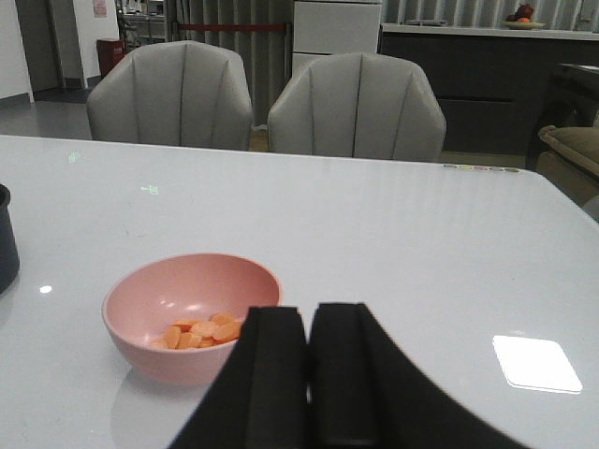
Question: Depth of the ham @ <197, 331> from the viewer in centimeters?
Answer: Approx. 38.5 cm

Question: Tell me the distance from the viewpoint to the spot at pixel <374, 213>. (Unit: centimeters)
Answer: Approx. 66.8 cm

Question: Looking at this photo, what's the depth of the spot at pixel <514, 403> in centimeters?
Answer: Approx. 34.7 cm

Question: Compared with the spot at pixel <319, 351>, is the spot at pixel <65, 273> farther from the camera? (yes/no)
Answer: Yes

